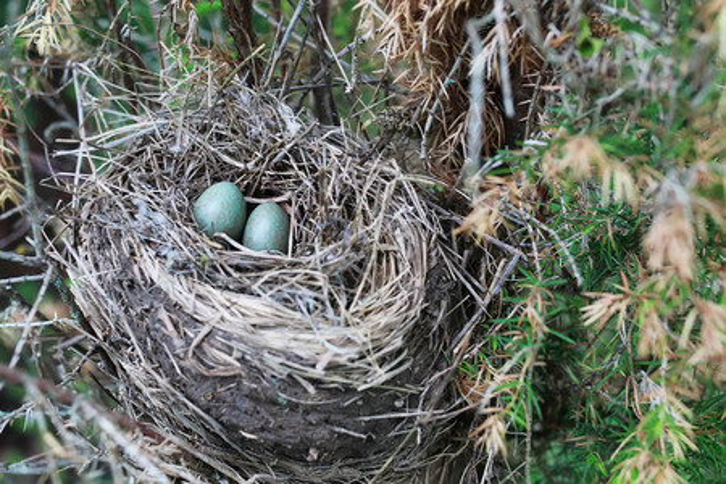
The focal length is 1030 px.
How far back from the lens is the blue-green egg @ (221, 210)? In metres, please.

0.48 metres

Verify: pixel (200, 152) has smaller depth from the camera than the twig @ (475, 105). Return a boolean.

false

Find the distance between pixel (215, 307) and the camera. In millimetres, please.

429 millimetres

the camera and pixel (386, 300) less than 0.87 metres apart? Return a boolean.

true

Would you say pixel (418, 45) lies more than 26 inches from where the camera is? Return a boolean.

false

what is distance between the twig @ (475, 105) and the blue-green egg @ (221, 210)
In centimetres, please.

13 centimetres

